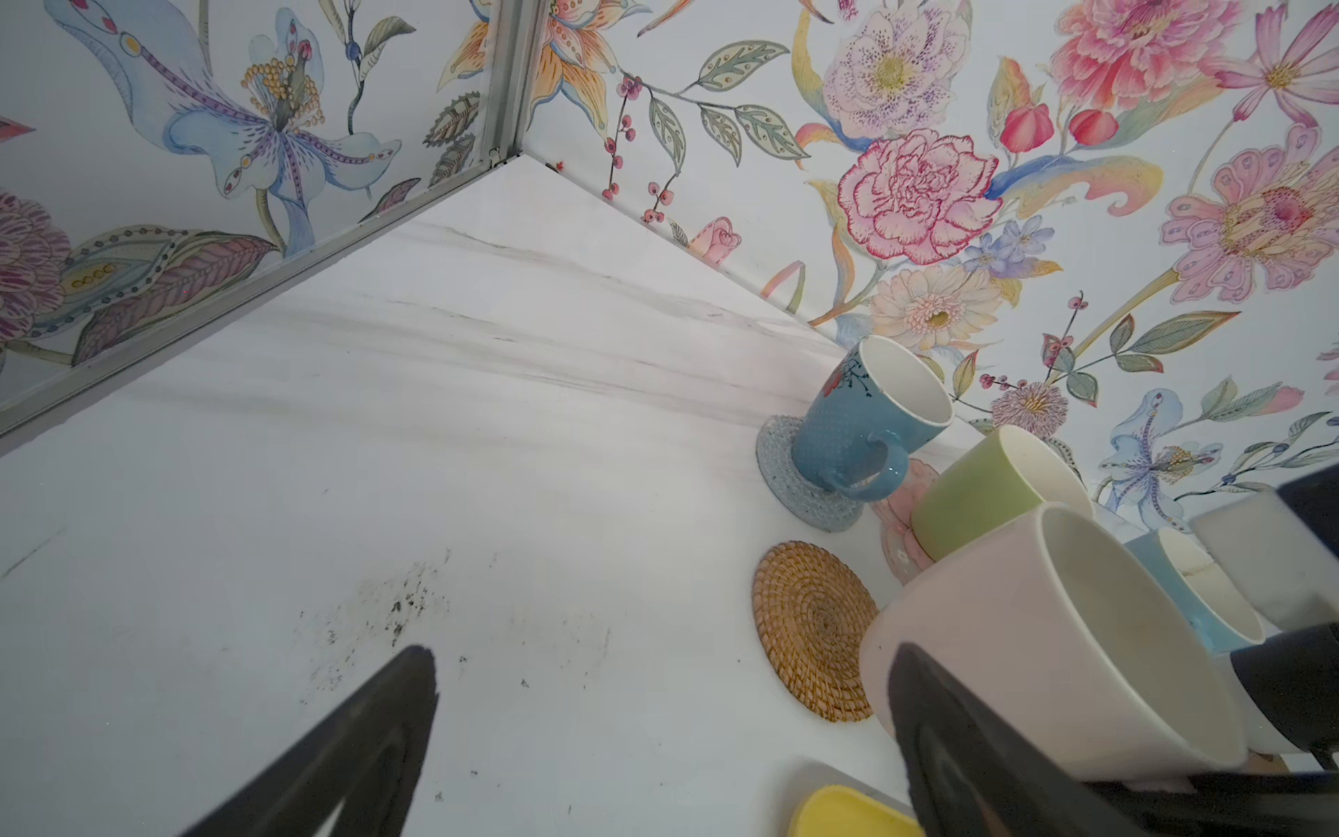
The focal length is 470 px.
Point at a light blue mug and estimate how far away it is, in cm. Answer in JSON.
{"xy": [881, 408], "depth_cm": 31.6}
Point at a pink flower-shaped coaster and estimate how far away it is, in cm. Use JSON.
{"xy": [899, 547], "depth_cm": 39.5}
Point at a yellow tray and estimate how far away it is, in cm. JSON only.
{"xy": [844, 803], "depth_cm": 24.5}
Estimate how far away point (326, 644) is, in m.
0.206
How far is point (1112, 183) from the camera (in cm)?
45.6
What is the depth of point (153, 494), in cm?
21.2
